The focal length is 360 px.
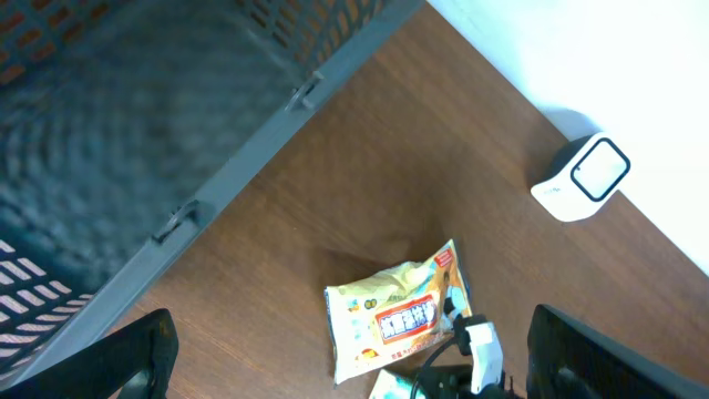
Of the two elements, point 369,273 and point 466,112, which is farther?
point 466,112

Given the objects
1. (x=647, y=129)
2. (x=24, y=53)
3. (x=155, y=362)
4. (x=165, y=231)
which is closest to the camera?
(x=155, y=362)

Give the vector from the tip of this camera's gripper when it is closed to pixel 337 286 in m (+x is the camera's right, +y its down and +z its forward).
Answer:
(-0.024, 0.082, 0.388)

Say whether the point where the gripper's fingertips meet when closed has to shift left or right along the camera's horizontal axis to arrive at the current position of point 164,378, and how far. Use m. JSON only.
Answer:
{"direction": "left", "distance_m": 0.048}

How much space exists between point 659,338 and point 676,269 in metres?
0.14

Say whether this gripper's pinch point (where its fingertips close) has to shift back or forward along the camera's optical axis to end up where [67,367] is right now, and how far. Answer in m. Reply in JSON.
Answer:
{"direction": "back", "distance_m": 0.032}

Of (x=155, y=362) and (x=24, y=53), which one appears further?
(x=24, y=53)

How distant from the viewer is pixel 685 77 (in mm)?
459

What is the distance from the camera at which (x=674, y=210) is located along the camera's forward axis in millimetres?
629

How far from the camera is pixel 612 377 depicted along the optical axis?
0.07m

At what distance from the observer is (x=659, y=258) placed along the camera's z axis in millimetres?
670

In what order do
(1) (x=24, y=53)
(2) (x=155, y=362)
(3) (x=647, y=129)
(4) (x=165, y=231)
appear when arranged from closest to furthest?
(2) (x=155, y=362), (4) (x=165, y=231), (1) (x=24, y=53), (3) (x=647, y=129)

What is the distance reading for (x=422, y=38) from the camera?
581 millimetres

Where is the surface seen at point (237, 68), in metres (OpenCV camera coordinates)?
(-0.152, -0.169, 0.459)

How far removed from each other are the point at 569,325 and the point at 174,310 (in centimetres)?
44.3

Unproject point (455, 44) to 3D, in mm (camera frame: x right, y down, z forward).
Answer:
(167, -260, 599)

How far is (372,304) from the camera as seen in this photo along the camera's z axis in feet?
1.50

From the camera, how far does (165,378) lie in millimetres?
91

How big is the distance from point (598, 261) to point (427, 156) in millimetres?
368

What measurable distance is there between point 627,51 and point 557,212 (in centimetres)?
25.0

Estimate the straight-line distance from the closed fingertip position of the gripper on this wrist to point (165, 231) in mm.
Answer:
123

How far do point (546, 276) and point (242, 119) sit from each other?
1.732ft

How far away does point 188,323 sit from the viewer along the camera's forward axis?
1.393ft

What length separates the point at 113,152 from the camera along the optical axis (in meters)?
0.40

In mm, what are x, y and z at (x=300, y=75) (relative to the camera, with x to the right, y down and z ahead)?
(-73, -165, 476)

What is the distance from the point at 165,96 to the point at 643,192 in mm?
780

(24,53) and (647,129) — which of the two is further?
(647,129)
